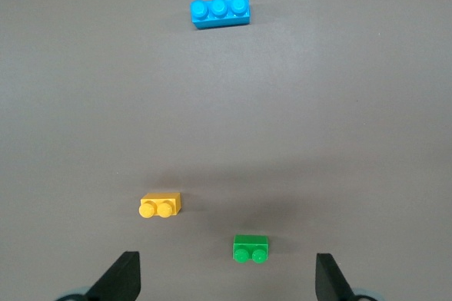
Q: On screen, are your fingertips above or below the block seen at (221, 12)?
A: Below.
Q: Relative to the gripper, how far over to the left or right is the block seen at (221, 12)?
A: Left by 3.4 centimetres.
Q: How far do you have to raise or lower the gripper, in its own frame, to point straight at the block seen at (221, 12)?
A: Up by 24.7 centimetres.
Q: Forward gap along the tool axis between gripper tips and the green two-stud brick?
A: 35.8 centimetres.
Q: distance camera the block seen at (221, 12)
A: 46.9 centimetres.
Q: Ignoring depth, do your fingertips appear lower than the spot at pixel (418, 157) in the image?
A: Yes.
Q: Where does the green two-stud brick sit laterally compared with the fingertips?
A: Right by 1.0 centimetres.
